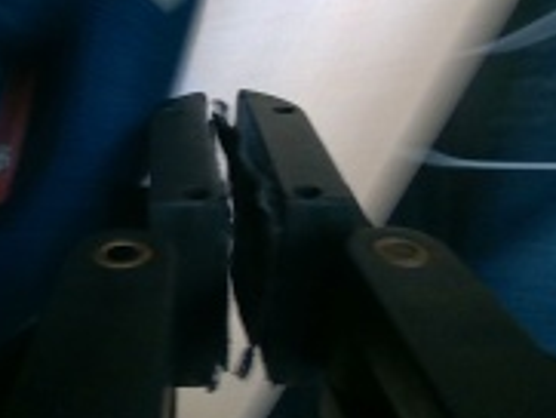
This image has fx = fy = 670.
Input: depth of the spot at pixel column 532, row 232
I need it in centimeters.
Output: Somewhere near 25.4 centimeters.
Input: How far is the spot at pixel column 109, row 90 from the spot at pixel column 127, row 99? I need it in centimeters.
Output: Around 0.4 centimeters.
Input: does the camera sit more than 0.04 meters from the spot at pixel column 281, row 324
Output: yes
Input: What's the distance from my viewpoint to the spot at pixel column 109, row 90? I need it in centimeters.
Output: Roughly 11.2 centimeters.
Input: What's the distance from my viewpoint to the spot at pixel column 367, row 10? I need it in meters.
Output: The spot at pixel column 367, row 10 sits about 0.189 meters away.
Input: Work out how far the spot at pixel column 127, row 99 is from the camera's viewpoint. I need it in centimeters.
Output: Looks like 11.4 centimeters.
